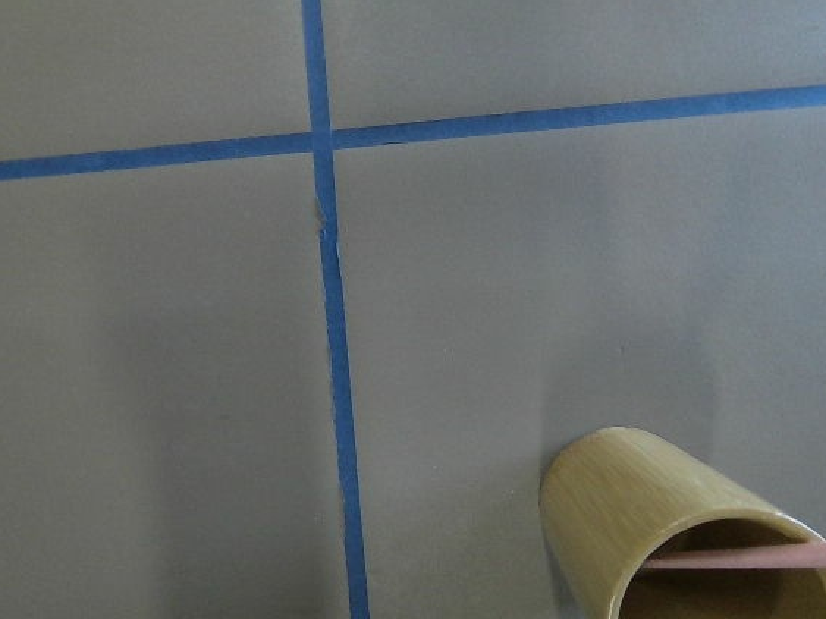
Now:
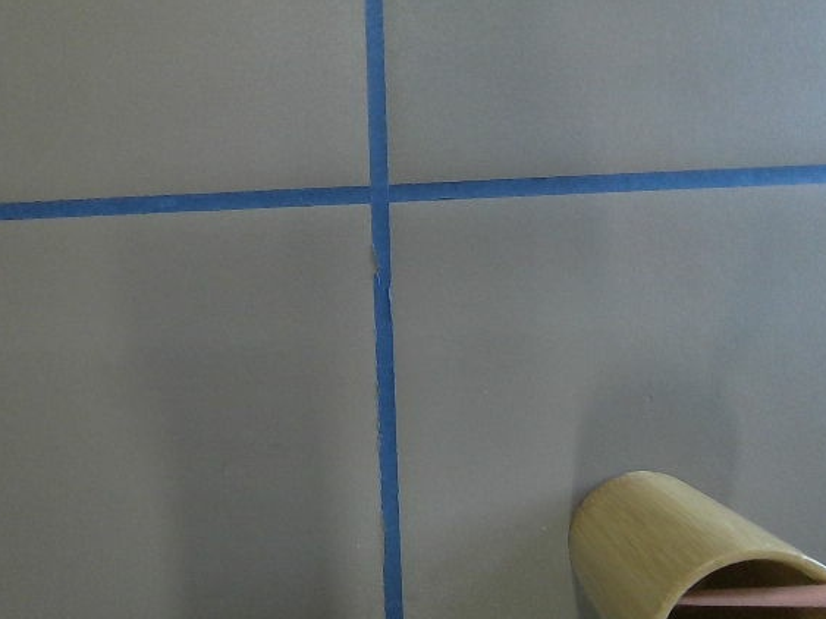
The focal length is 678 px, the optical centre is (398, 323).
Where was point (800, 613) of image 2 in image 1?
[777, 575]
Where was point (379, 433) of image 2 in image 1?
[333, 399]
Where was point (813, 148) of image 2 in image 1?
[793, 69]
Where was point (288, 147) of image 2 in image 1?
[219, 93]
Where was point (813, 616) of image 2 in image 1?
[791, 578]
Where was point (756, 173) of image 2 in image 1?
[730, 99]
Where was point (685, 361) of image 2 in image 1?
[658, 308]
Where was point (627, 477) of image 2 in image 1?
[597, 434]
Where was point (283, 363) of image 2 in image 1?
[227, 328]
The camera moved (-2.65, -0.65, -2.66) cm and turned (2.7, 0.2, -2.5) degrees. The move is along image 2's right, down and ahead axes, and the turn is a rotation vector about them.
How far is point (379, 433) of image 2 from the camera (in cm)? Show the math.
Same point in image 1: (333, 399)
Lens distortion: small
Without the rotation = (333, 399) rotated by (-2.7, -0.2, 2.5) degrees = (326, 429)
Disparity in x = 326 - 379 = -53 px
Pixels from centre = 326 - 398 = -72 px
Depth = (focal length * move right - pixels from centre * move ahead) / disparity = (678 * (-2.65) - (-72) * (-2.66)) / (-53) = (-1796.7 - 191.52) / (-53) = -1988.22 / (-53) = 37.5 cm
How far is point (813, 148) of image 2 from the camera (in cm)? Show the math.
Same point in image 1: (793, 69)
Lens distortion: small
Without the rotation = (793, 69) rotated by (-2.7, -0.2, 2.5) degrees = (793, 122)
Disparity in y = 122 - 148 = -26 px
Pixels from centre = 122 - 323 = -201 px
Depth = (focal length * move down - pixels from centre * move ahead) / disparity = (678 * (-0.65) - (-201) * (-2.66)) / (-26) = (-440.7 - 534.66) / (-26) = -975.36 / (-26) = 37.5 cm
